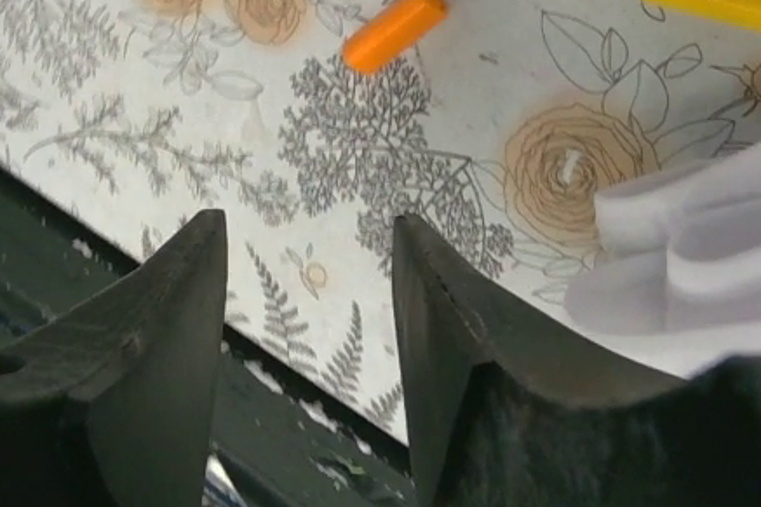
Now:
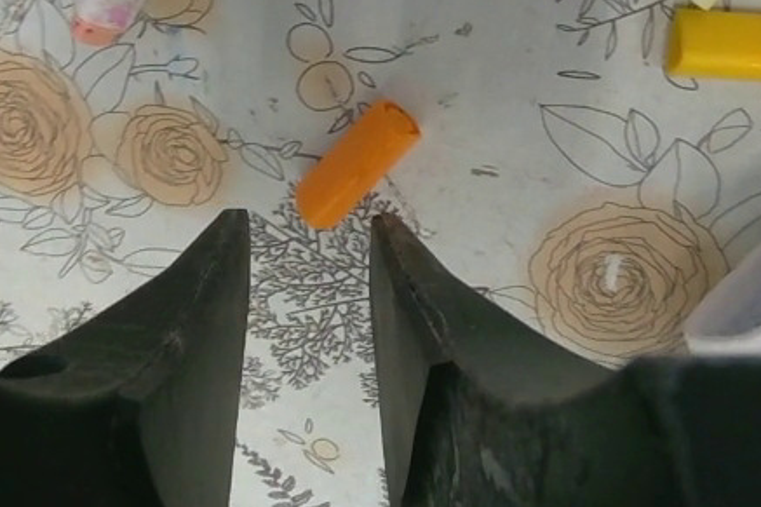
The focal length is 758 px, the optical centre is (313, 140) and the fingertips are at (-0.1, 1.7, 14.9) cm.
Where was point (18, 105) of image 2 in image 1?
out of view
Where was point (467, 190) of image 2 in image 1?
[472, 71]
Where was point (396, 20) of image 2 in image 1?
out of view
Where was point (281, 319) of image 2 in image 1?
[311, 152]
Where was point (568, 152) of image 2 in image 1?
[555, 54]
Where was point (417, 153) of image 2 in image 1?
[441, 33]
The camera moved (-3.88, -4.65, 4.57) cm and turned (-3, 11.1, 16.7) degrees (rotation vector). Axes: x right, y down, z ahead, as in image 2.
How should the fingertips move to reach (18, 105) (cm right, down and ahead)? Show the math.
Same point in image 1: out of view, so can't triangulate
Depth by eye: about 18.6 cm
Right of the camera = (x - centre x) * depth / focal length = (18 - 313) * 18.6 / 758 = -7.2 cm
Down from the camera = (y - centre y) * depth / focal length = (105 - 140) * 18.6 / 758 = -0.9 cm
From the fingertips = (right, down, depth) - fingertips = (-7.2, -0.9, 18.6) - (-0.1, 1.7, 14.9) = (-7.1, -2.6, 3.7) cm
Between the fingers? no
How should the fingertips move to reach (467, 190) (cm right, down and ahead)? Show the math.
Same point in image 1: (472, 71)
Lens distortion: small
Corrected for the turn = (472, 71) rotated by (3, -11.1, -16.7) degrees = (294, 12)
Shift in y = 12 - 190 = -178 px
Pixels from centre = 12 - 140 = -128 px
Depth = (focal length * move down - pixels from centre * move ahead) / shift = (758 * (-4.65) - (-128) * 4.57) / (-178) = (-3524.7 - (-584.96)) / (-178) = -2939.74 / (-178) = 16.5 cm
Right of the camera = (x - centre x) * depth / focal length = (467 - 313) * 16.5 / 758 = 3.4 cm
Down from the camera = (y - centre y) * depth / focal length = (190 - 140) * 16.5 / 758 = 1.1 cm
From the fingertips = (right, down, depth) - fingertips = (3.4, 1.1, 16.5) - (-0.1, 1.7, 14.9) = (3.5, -0.6, 1.6) cm
Between the fingers? maybe
